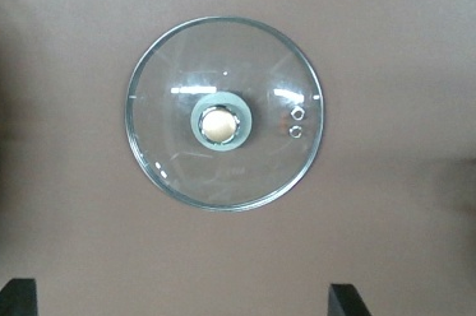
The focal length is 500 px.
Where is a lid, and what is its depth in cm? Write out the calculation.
Pixel: (226, 100)
Opposite edges: (126, 114), (322, 114)
Apparent span = 322 - 126 = 196 px
Physical span ≈ 23.8 cm
Distance from the camera = focal length * physical span / apparent span = 500 * 23.8 / 196 = 60.7 cm
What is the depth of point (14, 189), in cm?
65.2
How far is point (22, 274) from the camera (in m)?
0.676
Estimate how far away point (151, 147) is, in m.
0.620
